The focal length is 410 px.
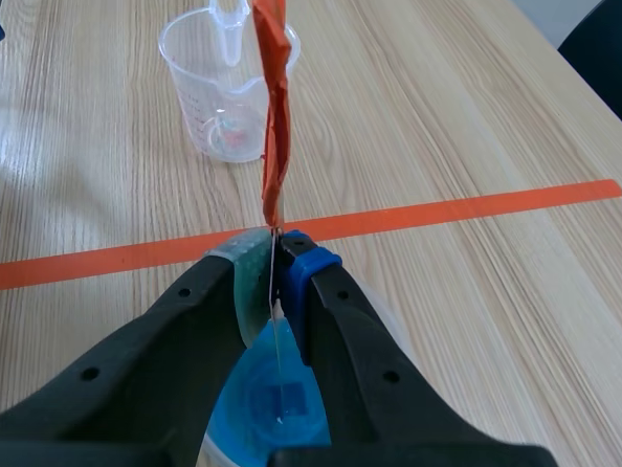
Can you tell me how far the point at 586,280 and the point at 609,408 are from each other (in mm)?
93

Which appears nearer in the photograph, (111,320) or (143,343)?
(143,343)

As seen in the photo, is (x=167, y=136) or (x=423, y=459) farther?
(x=167, y=136)

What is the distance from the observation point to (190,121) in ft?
0.990

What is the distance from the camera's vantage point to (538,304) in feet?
0.940

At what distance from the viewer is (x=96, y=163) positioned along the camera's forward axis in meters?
0.320

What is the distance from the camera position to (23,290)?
26.0 centimetres

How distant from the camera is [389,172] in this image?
13.46 inches

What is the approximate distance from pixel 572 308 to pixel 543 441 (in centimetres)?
9.9

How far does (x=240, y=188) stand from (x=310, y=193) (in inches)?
2.15

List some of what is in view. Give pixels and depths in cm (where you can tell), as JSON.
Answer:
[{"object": "blue solution", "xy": [279, 402], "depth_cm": 22.8}, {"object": "plate", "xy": [276, 345], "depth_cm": 24.3}, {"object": "tag", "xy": [272, 105]}]

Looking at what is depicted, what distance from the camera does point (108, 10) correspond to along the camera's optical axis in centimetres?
42.9

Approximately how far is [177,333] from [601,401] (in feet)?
0.940

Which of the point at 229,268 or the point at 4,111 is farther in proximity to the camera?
the point at 4,111

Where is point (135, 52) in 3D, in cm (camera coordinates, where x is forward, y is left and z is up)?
(39.7, 17.0, 17.5)

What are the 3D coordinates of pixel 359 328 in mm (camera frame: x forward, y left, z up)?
(77, -9, -18)

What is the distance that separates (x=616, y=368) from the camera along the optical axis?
0.871 feet

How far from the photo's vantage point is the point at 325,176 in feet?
1.094
